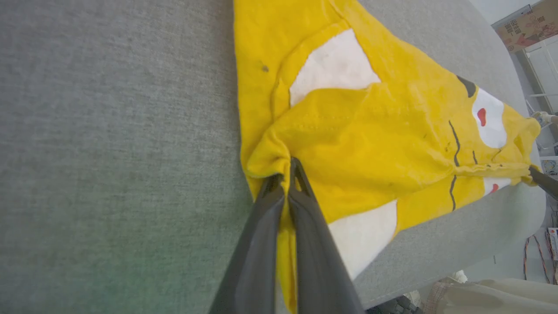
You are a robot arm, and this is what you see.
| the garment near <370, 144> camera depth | 121 millimeters |
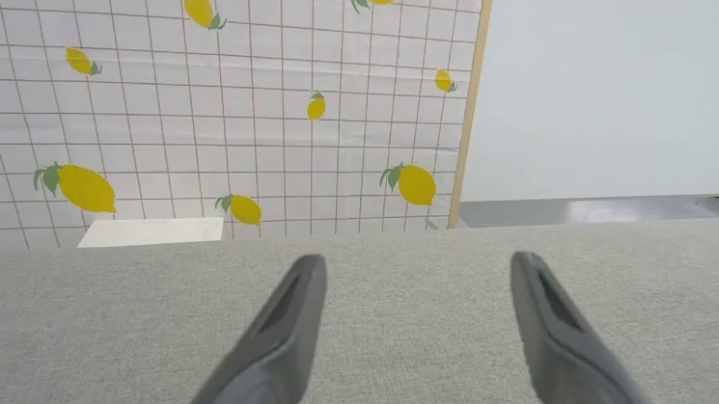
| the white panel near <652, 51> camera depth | 1108 millimeters |
